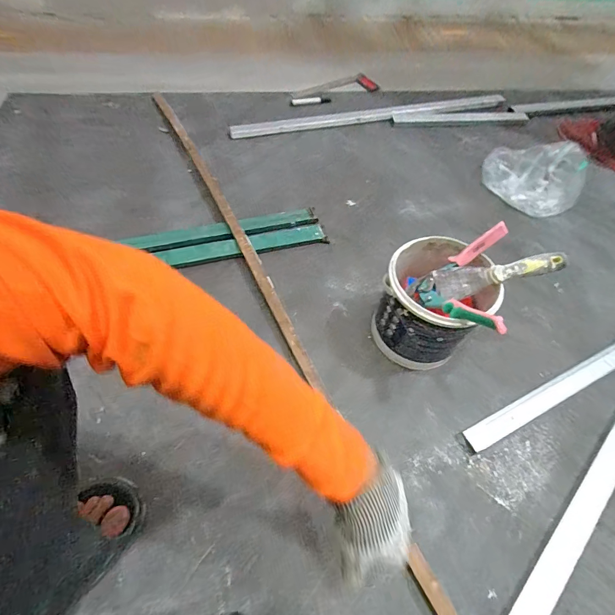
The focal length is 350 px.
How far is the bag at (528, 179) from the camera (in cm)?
93.4
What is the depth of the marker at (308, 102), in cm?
118.5
